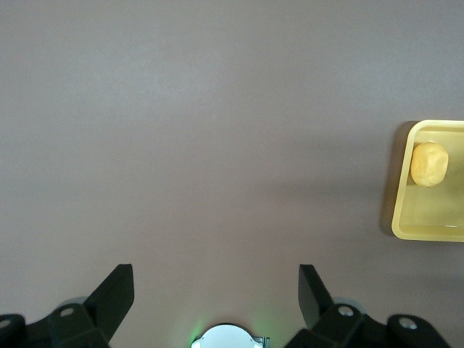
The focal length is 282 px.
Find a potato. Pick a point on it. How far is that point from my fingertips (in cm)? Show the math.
Where the fingertips would meet: pixel (216, 283), depth ≈ 16.4 cm
Potato: pixel (429, 164), depth ≈ 56.1 cm
Ahead = object depth − fingertip depth = 56.1 − 16.4 = 39.7 cm
Right of the fingertips ≈ 40.4 cm
Down from the fingertips ≈ -8.8 cm
Distance = √(ahead² + right² + down²) = √(39.7² + 40.4² + (-8.8)²) = 57.3 cm
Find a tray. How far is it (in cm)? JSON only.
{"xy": [397, 218], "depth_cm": 61.3}
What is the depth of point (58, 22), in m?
0.578
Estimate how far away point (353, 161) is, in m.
0.614
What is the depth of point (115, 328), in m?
0.129
